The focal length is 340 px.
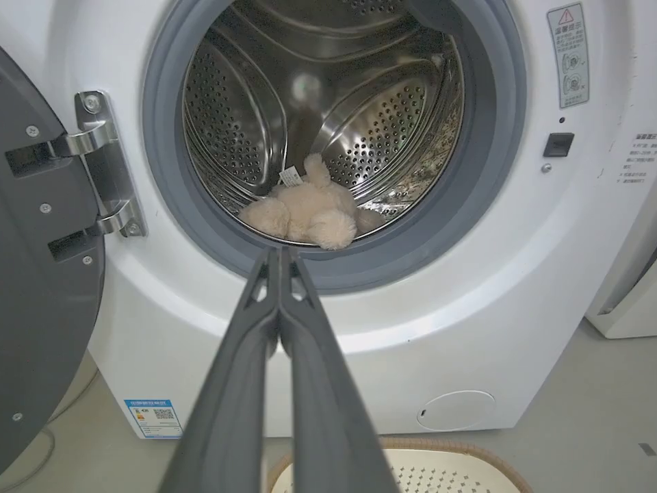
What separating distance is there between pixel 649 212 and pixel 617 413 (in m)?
0.358

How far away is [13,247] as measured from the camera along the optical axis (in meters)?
0.218

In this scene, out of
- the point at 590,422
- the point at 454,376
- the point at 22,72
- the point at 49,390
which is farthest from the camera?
the point at 590,422

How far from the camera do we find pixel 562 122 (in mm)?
317

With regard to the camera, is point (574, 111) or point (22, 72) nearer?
point (22, 72)

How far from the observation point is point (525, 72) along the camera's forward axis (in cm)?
28.8

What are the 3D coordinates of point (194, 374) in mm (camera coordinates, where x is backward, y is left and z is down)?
(-432, 180, 171)

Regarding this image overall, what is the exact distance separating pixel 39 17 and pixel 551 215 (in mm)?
482

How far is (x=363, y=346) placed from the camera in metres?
0.431

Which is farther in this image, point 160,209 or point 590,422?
point 590,422

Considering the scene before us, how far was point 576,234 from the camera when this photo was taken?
0.361 metres

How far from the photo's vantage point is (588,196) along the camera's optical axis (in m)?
0.341

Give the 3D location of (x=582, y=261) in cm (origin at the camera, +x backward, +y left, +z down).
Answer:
(-38.2, -26.6, 1.6)

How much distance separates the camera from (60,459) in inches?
19.69

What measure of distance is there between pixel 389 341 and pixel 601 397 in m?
0.504

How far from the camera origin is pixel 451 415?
1.759 feet

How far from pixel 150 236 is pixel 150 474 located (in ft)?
1.357

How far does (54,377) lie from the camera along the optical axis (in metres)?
0.277

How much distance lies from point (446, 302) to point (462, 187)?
0.142 meters

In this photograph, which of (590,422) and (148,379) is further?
(590,422)

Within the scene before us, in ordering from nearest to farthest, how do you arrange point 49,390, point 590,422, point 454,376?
point 49,390 < point 454,376 < point 590,422

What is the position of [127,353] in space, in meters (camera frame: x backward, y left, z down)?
(-0.399, 0.255, 0.137)

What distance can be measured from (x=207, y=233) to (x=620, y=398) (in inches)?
30.82
